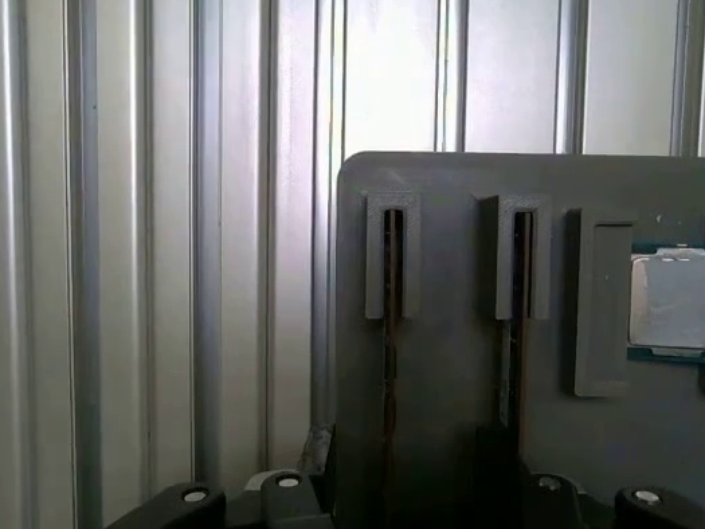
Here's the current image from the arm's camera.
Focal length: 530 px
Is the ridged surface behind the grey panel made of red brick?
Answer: No, the ridged surface is silvery and looks like corrugated metal.
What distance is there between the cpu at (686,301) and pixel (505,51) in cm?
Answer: 9.7 centimetres.
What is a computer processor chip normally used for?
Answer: It carries out the instructions and calculations that run a computer's programs.
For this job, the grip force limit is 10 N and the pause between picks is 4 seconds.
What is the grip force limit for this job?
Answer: The grip force limit is 10 N.
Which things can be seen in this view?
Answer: Ridged metallic wall, grey panel with slotted holders, thin upright boards, silver-topped chip, black gripper parts
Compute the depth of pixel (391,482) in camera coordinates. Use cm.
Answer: 17.1 centimetres.
